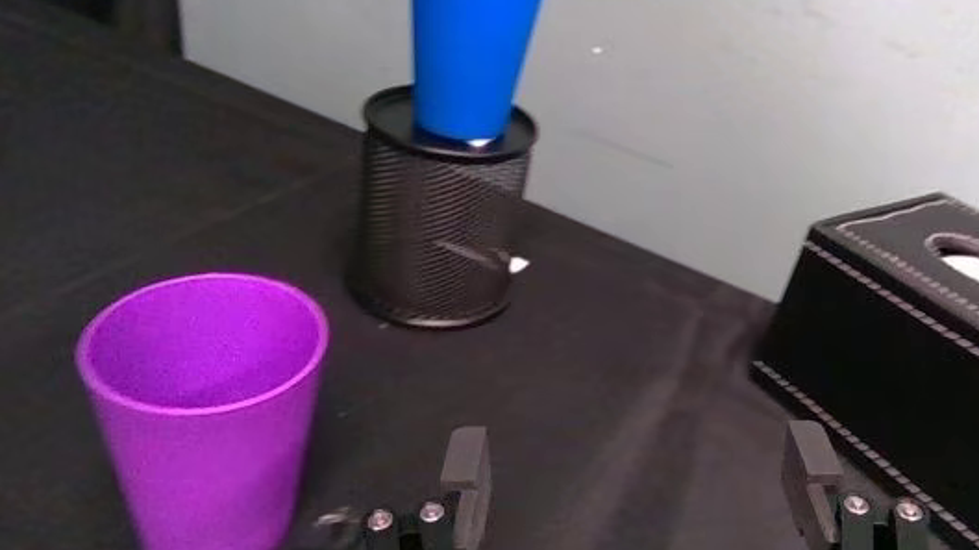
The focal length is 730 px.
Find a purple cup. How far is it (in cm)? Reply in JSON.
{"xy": [202, 419], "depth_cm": 18.1}
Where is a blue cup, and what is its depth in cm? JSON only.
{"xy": [470, 32], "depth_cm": 30.6}
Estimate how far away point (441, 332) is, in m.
0.363
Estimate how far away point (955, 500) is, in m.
0.304
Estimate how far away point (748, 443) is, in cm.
33.5
